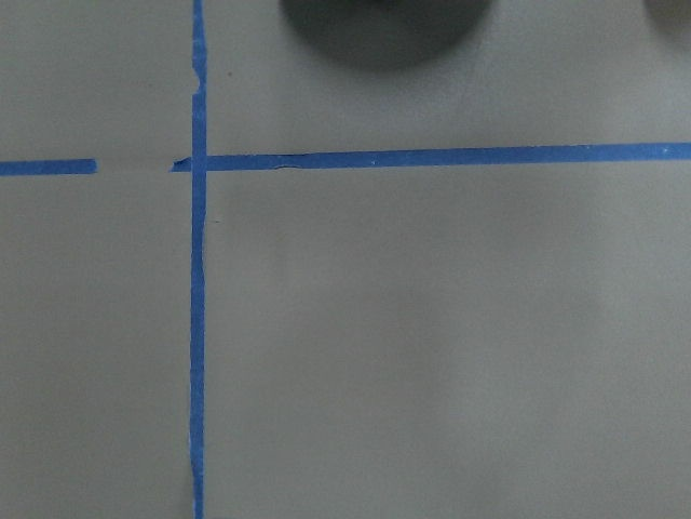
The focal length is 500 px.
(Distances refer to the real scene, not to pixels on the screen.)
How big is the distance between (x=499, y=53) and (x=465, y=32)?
2.4 cm

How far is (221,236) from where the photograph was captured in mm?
324

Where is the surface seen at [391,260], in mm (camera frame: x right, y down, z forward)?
(28, 1, 311)

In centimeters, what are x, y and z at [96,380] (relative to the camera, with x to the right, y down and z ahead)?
(-16.8, 8.2, 33.5)

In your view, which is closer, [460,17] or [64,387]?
[460,17]

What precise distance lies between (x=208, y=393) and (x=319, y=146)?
17.4cm

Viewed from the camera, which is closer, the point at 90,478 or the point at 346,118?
the point at 346,118

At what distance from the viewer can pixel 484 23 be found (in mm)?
303

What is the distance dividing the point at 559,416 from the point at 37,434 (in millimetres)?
343

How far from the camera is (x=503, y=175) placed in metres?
0.302

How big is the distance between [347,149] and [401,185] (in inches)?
1.61

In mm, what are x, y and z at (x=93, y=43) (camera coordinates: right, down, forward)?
(-170, -144, 334)

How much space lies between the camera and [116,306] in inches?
13.10

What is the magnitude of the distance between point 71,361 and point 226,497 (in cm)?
13.8

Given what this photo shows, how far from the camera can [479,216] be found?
0.304 meters

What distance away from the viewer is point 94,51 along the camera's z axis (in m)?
0.334

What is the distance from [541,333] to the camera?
0.300 m

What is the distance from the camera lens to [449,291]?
0.307 meters

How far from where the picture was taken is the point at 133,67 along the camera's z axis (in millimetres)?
331

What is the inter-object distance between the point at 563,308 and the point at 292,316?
0.166 m
